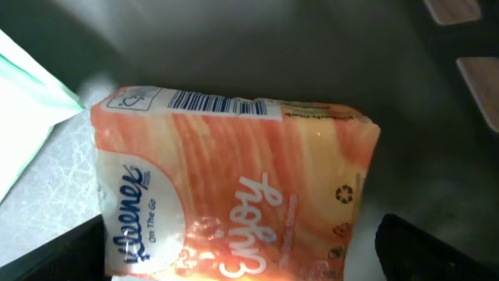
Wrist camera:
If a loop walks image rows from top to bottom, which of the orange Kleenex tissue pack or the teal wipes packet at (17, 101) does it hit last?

the orange Kleenex tissue pack

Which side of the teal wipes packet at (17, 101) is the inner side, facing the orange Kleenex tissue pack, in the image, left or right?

right

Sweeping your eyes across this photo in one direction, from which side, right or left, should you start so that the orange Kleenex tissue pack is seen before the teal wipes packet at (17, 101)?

right

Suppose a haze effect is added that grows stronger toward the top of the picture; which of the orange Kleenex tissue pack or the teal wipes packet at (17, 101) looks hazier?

the teal wipes packet

